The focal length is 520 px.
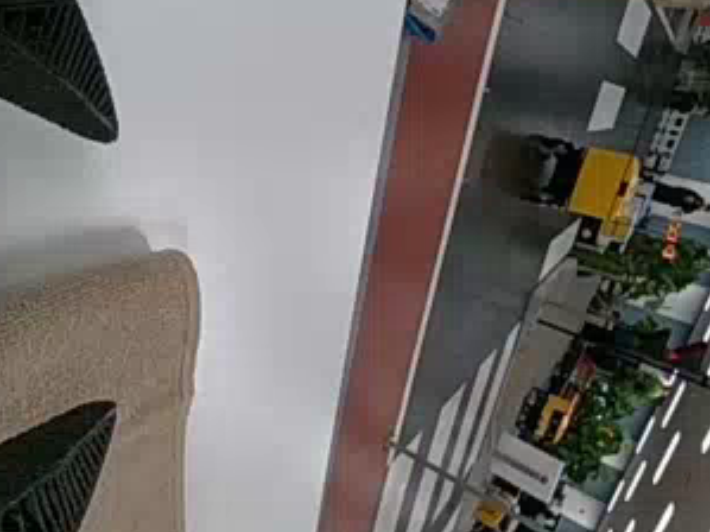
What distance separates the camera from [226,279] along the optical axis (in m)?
0.35

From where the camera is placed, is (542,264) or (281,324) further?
(542,264)

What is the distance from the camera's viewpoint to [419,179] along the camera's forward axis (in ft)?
8.56

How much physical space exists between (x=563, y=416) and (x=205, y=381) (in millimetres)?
9619

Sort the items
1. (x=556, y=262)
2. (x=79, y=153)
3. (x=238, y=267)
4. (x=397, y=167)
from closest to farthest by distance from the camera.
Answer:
(x=79, y=153)
(x=238, y=267)
(x=397, y=167)
(x=556, y=262)

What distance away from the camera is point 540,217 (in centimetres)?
558.4

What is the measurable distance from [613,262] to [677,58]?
22.120 ft

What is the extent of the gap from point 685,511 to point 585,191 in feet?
19.16

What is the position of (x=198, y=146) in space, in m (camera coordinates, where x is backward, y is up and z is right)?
(-0.290, 0.069, -0.090)

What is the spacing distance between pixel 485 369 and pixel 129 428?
19.157 feet

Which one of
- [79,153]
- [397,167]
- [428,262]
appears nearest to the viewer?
[79,153]

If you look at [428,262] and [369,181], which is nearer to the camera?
[369,181]

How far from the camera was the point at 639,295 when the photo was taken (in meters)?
8.29

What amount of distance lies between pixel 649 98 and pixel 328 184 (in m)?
11.73

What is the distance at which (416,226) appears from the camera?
2.77 metres

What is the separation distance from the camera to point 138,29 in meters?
0.24

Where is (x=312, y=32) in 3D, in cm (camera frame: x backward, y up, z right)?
(-33.5, 15.3, -2.9)

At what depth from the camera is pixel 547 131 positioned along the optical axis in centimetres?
456.3

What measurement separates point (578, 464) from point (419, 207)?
905.0 cm

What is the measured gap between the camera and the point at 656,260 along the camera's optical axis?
836.2 cm

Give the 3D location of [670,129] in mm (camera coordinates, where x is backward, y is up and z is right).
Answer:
(-13368, 3420, 7876)

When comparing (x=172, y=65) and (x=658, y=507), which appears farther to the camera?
(x=658, y=507)

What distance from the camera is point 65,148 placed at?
22.7cm
